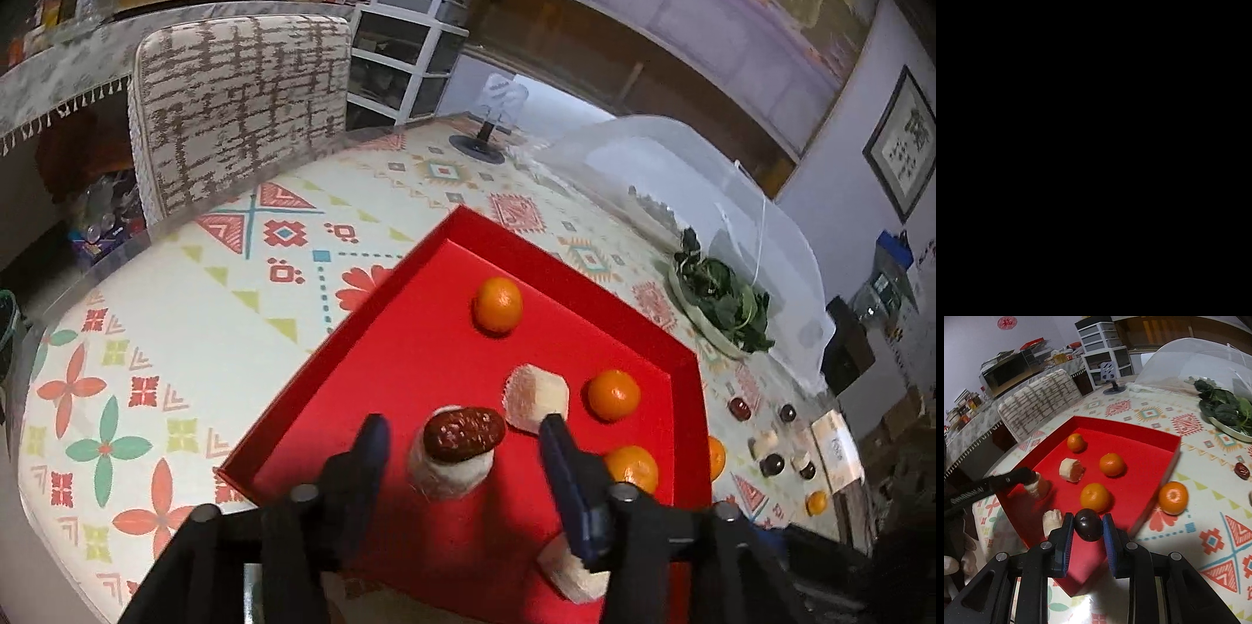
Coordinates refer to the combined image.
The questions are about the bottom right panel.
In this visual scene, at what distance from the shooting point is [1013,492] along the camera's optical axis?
251mm

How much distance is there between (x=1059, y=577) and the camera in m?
0.06

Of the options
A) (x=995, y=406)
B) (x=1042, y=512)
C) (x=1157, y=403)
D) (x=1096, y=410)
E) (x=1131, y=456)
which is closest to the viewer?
(x=1042, y=512)

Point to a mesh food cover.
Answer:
(1208, 361)

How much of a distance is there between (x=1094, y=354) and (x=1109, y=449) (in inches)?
55.97

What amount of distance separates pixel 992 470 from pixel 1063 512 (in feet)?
0.99

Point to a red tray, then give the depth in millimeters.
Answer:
[1137,437], 245 millimeters

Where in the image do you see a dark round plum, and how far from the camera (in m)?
(1088,524), 0.105 m

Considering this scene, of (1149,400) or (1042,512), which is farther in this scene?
(1149,400)

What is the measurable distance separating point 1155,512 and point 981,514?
1.098ft

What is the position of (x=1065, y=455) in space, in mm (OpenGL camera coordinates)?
(-61, 28, -278)

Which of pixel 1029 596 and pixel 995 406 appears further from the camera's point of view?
pixel 995 406

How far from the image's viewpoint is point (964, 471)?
103.0 cm

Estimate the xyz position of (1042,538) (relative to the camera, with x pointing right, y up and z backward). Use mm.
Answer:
(-74, -91, -172)

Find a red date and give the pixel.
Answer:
(1241,470)

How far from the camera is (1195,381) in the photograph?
0.792ft

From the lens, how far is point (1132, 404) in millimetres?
360

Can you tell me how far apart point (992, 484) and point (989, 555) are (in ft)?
0.53

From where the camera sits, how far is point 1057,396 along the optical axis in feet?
2.05

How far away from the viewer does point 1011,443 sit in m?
1.36

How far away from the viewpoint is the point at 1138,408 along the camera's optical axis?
341 millimetres
